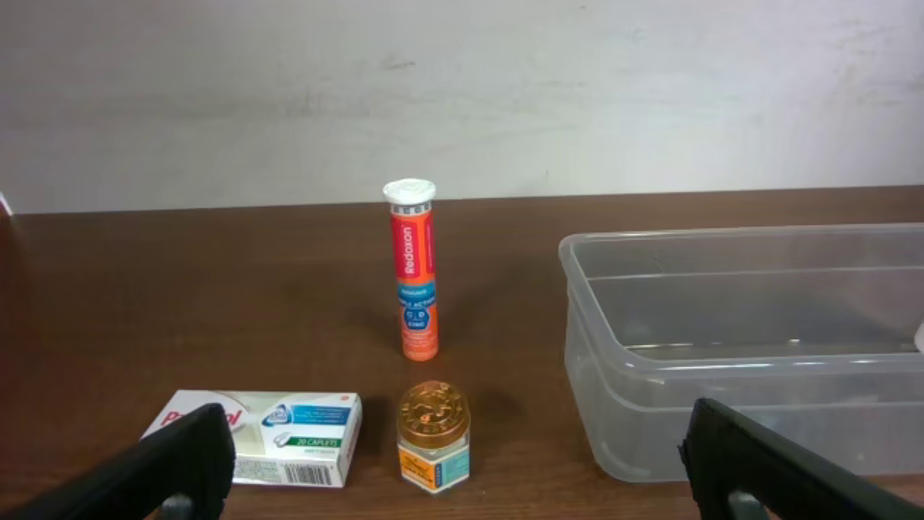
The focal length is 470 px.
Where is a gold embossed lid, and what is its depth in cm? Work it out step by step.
Pixel: (435, 418)
Edges: (399, 415), (469, 415)
Size in the image = 469 - 399 = 70 px
Real size ≈ 3.8 cm
Distance = focal length · real size / size in the image = 470 · 3.8 / 70 = 25.5 cm
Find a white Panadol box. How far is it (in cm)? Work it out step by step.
Pixel: (293, 428)
Edges: (251, 483), (253, 392)
Size in the image = √((253 - 251)² + (483 - 392)²) = 91 px
Real size ≈ 5.3 cm
Distance = focal length · real size / size in the image = 470 · 5.3 / 91 = 27.4 cm
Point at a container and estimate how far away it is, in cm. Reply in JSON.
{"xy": [409, 192], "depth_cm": 29.0}
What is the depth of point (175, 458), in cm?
7.6
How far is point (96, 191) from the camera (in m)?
0.595
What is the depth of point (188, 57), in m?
0.526
